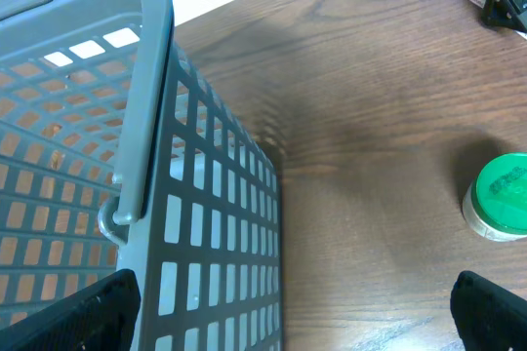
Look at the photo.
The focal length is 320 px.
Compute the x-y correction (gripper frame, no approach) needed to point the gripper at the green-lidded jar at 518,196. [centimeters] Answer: It's 17.8 cm to the right and 5.3 cm down in the gripper's frame.
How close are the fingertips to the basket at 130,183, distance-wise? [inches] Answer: About 3.2 in straight-line.
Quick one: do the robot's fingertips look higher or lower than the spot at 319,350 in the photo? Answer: The robot's fingertips are higher in the photo.
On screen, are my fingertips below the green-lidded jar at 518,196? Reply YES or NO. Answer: YES.
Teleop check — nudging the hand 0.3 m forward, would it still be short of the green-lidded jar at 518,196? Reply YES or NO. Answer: NO.
